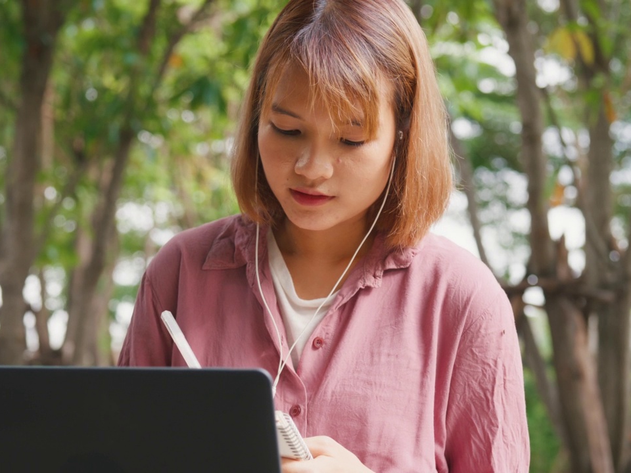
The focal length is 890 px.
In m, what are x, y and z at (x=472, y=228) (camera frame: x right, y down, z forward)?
(0.53, -0.03, 3.02)

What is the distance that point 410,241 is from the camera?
137cm

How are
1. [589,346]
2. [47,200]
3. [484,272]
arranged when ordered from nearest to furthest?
[484,272], [589,346], [47,200]

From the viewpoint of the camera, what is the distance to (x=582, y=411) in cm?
282

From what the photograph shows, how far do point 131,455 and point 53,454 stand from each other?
0.33 feet

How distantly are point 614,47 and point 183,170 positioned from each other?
303 cm

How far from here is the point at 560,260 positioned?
2.85 meters

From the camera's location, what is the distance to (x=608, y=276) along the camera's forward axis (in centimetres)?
296

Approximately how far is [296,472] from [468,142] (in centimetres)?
694

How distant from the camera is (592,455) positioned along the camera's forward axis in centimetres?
281

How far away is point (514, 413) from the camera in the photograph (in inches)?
51.4

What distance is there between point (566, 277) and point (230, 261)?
1707 mm

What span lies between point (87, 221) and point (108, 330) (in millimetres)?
2283

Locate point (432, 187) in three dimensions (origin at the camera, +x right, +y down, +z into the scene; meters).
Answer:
(0.18, -0.08, 1.39)

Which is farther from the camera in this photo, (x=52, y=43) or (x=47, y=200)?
(x=47, y=200)

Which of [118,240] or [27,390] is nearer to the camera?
[27,390]

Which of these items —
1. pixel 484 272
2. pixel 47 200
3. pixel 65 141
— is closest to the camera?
pixel 484 272

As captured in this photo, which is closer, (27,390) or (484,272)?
(27,390)

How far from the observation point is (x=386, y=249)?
138 centimetres

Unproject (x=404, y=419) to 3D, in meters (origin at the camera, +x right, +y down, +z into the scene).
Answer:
(0.13, 0.26, 1.27)

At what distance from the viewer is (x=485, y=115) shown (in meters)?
7.33

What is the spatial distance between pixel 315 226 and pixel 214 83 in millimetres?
2143

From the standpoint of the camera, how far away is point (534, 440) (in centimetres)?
646
